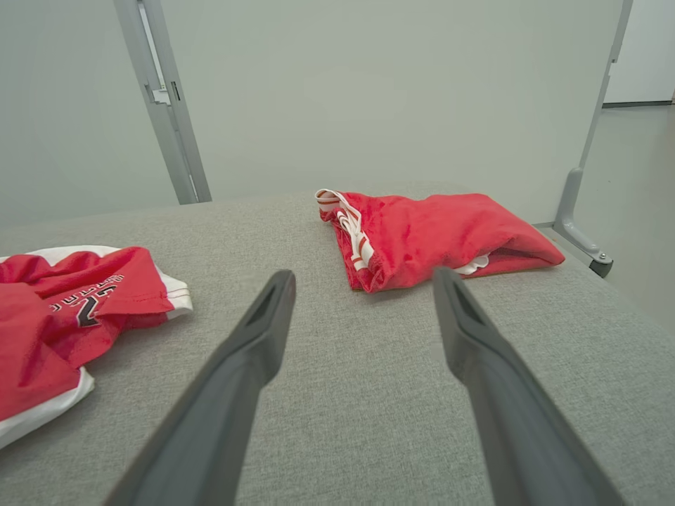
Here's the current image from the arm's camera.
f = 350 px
Estimate depth: the surface at [489, 244].
A) 302 mm
B) 212 mm
C) 430 mm
D) 149 mm
A
How far back from the lens is the surface at [40, 23]?
A) 145 mm
B) 227 mm
C) 354 mm
D) 553 mm
D
What distance separates the surface at [461, 76] from the camera?
A) 1176 mm
B) 1918 mm
C) 721 mm
D) 442 mm
C
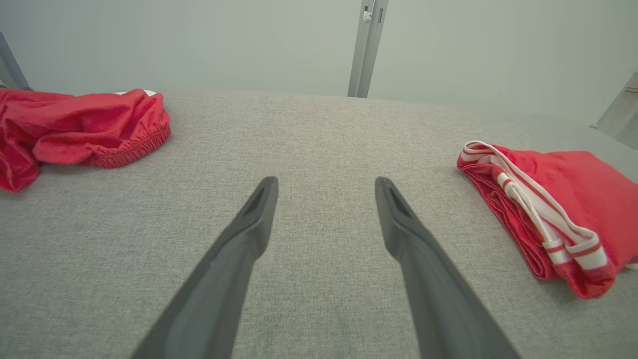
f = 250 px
Estimate depth: the surface at [538, 277].
A) 285 mm
B) 186 mm
B
How far back from the lens is the surface at [442, 49]?
A) 688 mm
B) 308 mm
C) 460 mm
D) 206 mm
A
What distance separates the surface at [128, 152] from the camera?
A) 133 mm
B) 226 mm
B
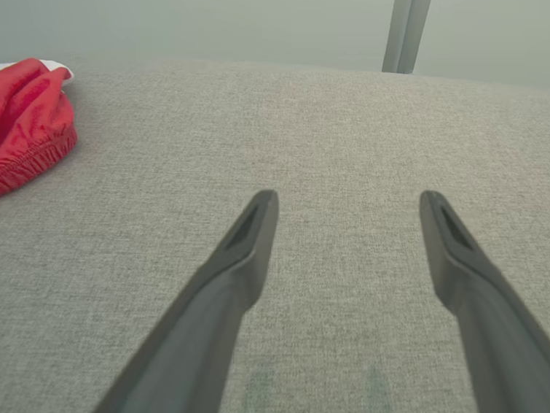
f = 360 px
Estimate depth: the surface at [355, 361].
A) 152 mm
B) 70 mm
A
How far back from the lens is the surface at [89, 270]?
A) 86 mm
B) 406 mm
C) 187 mm
D) 40 mm
C
What distance separates the surface at [18, 83] from the camera?
A) 245 mm
B) 73 mm
C) 133 mm
A
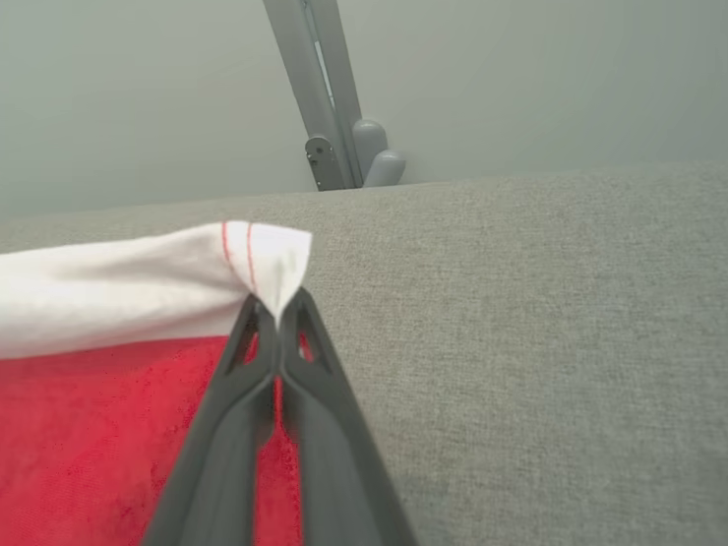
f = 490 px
Estimate depth: the surface at [447, 418].
A) 345 mm
B) 192 mm
C) 620 mm
D) 107 mm
B
How far back from the lens is the surface at [582, 188]?
A) 188 mm
B) 403 mm
C) 275 mm
C
What distance separates the surface at [319, 82] from the camera?
A) 258 mm
B) 520 mm
B
